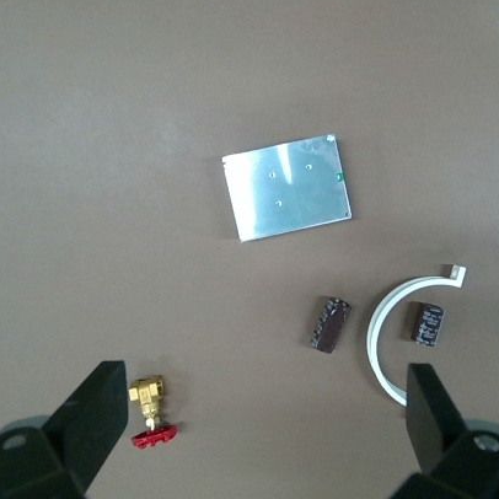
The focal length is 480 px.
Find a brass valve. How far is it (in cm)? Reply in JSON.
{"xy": [151, 407], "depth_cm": 56.2}
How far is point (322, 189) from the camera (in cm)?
54.3
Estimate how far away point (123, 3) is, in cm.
56.1
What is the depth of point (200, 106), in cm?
57.1
